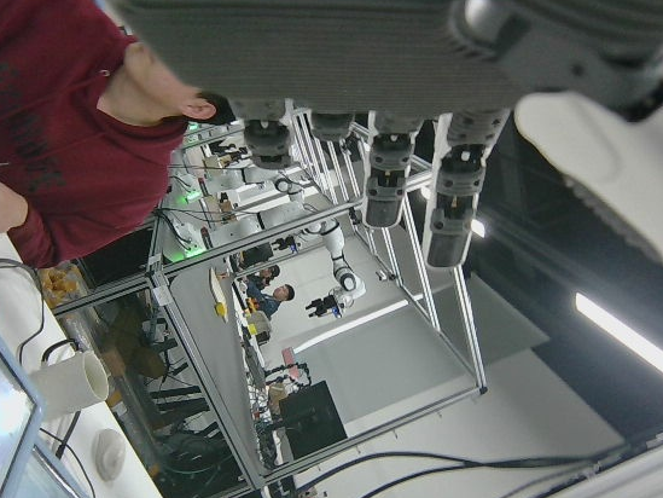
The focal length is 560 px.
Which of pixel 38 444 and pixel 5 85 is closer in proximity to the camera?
pixel 38 444

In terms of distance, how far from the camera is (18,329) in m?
0.911

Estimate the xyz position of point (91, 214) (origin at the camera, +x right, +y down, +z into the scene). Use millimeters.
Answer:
(-498, -71, 1163)

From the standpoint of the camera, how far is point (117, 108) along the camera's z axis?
1.136 m

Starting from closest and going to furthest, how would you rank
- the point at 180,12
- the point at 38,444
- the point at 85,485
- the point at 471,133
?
the point at 180,12
the point at 471,133
the point at 38,444
the point at 85,485

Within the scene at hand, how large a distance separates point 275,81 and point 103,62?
3.899 ft

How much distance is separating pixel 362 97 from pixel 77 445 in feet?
3.301

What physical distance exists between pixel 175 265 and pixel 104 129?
1093 mm

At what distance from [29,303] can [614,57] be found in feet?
3.508

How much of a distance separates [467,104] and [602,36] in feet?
0.107

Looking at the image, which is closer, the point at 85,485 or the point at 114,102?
the point at 85,485

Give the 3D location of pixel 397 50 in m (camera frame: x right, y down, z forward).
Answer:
(0.011, -0.032, 0.089)

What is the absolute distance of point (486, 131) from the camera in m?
0.175

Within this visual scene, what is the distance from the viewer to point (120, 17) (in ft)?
0.293

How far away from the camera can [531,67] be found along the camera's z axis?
85 mm

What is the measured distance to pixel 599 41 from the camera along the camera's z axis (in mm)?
75

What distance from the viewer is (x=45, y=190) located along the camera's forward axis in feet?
3.662

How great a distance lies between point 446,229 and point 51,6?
1161 mm

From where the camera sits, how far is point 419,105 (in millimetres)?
107

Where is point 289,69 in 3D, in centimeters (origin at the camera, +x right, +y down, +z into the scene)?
(-0.8, -3.2, 9.9)

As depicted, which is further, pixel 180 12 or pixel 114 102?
pixel 114 102

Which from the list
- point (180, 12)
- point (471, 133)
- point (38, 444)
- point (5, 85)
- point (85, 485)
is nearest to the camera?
point (180, 12)

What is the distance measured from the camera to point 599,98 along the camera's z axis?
0.281ft
